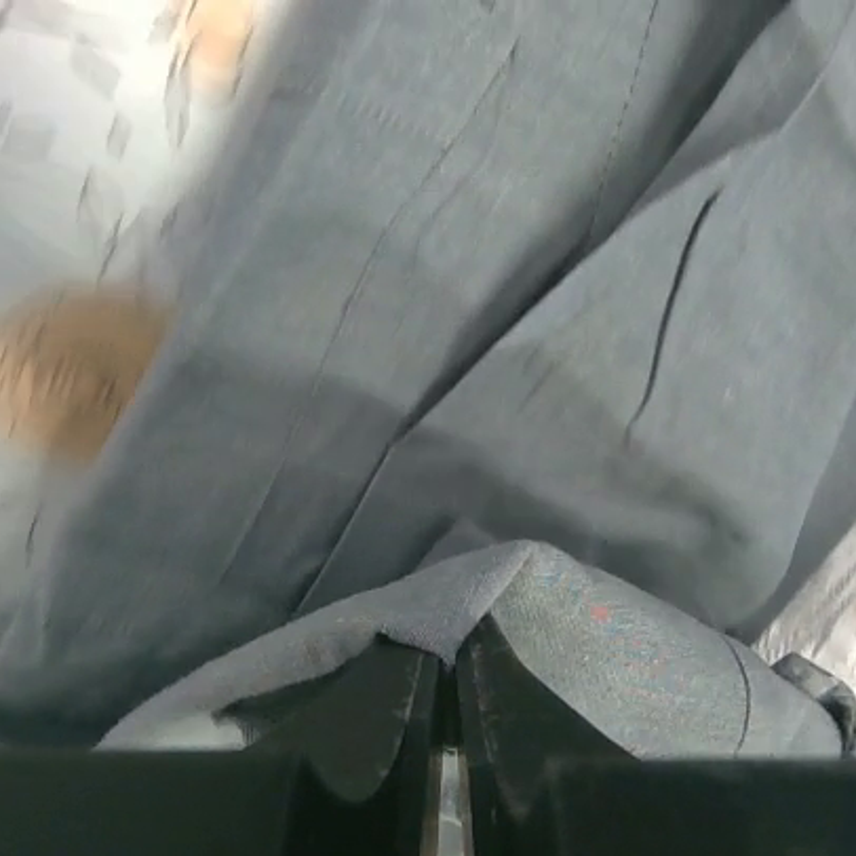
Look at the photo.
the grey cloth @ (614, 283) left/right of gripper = right
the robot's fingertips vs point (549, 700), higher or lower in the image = higher
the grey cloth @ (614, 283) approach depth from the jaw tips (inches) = 3.4
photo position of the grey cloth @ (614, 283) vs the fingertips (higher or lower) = higher
